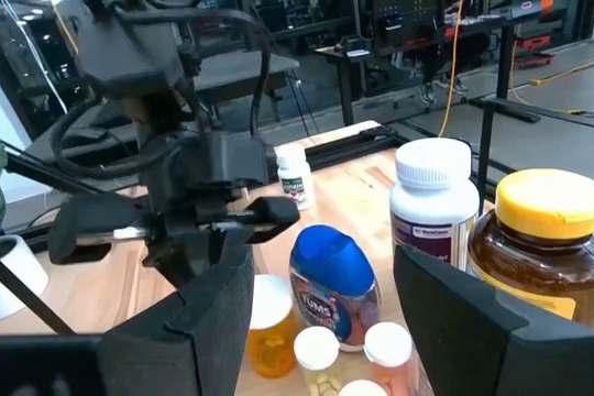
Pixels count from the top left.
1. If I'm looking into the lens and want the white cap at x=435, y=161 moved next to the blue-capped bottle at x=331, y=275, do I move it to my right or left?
right
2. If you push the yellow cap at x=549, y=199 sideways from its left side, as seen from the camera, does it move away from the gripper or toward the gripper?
away from the gripper
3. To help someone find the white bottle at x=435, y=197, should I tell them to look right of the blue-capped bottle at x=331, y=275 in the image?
yes
